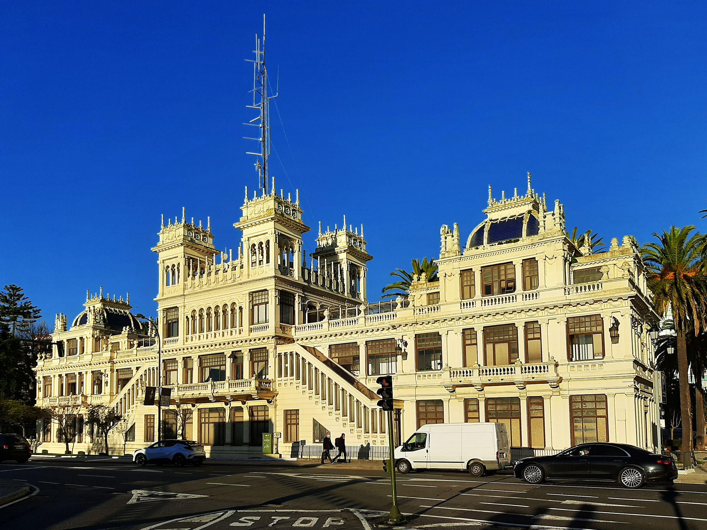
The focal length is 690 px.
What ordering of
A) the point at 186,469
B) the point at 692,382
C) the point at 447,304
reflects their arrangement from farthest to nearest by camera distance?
the point at 692,382, the point at 447,304, the point at 186,469

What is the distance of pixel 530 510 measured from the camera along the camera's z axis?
59.8 ft

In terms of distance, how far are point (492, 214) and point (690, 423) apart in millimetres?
17794

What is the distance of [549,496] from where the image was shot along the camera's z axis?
2127 cm

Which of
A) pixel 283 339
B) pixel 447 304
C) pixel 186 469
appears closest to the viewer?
pixel 186 469

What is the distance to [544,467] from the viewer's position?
25.6m

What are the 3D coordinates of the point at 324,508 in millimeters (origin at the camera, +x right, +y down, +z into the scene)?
(-826, 6828, 19375)

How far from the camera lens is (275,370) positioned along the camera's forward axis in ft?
162

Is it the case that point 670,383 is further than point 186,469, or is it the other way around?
point 670,383

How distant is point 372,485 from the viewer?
25.4 m

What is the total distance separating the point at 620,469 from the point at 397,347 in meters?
19.9

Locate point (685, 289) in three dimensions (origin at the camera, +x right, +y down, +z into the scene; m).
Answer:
(21.30, 1.60, 44.25)

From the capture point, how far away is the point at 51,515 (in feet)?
62.8

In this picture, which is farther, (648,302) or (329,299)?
(329,299)

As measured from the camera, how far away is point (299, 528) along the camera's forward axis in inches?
630

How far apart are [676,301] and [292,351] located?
2558cm

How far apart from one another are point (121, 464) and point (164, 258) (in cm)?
1947

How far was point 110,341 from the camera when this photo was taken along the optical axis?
65.9 m

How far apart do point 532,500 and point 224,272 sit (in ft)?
127

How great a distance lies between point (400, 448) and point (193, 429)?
26.1m

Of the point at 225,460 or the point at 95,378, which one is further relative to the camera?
the point at 95,378

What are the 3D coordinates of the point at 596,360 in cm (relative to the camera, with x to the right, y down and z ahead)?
(1323, 519, 3750)

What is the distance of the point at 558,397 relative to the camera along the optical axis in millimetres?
38281
